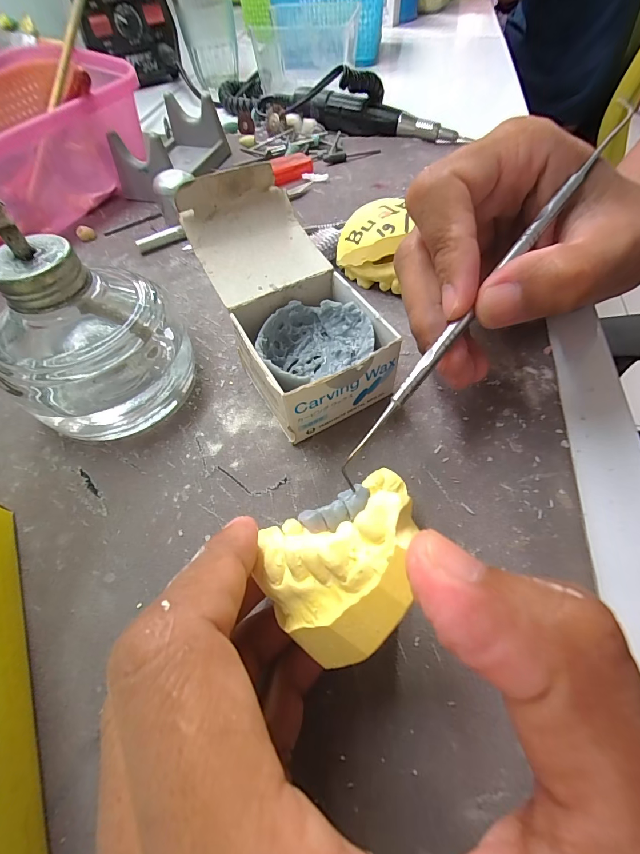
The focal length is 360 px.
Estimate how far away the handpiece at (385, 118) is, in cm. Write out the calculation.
Endpoints: (309, 103), (468, 142)
Actual size ≈ 14.6 cm
Size in the image = √((468 − 309)² + (142 − 103)²) = 164 px
Distance = focal length × actual size / size in the image = 360 × 14.6 / 164 = 32.0 cm
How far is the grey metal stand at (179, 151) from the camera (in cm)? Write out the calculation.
Endpoints: (116, 172), (218, 117)
Actual size ≈ 9.2 cm
Size in the image = √((218 − 116)² + (172 − 117)²) = 116 px
Distance = focal length × actual size / size in the image = 360 × 9.2 / 116 = 28.6 cm
